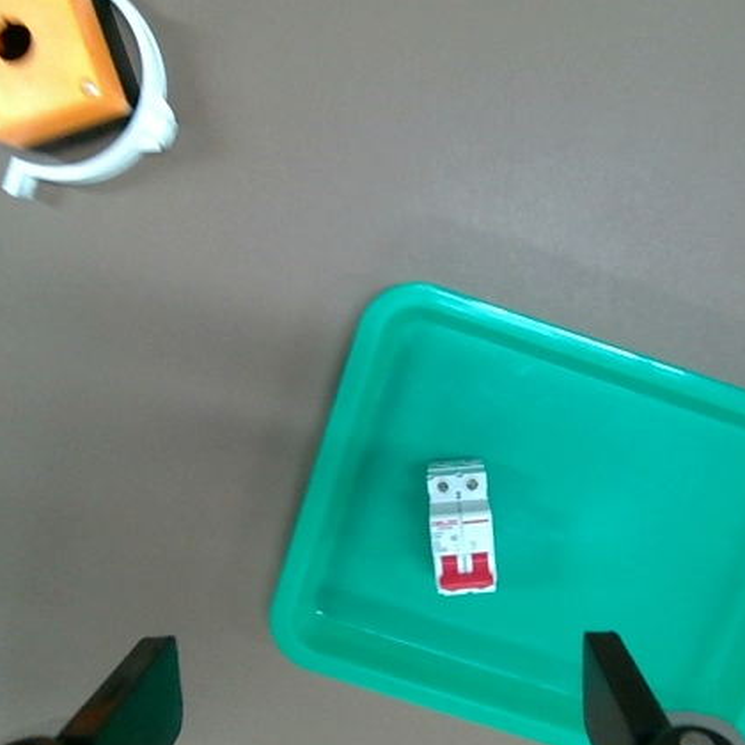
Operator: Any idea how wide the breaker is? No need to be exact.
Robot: About 3 centimeters
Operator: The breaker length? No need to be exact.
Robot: About 8 centimeters
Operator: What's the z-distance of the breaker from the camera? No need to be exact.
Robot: About 39 centimeters
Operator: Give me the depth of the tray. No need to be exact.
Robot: About 43 centimeters
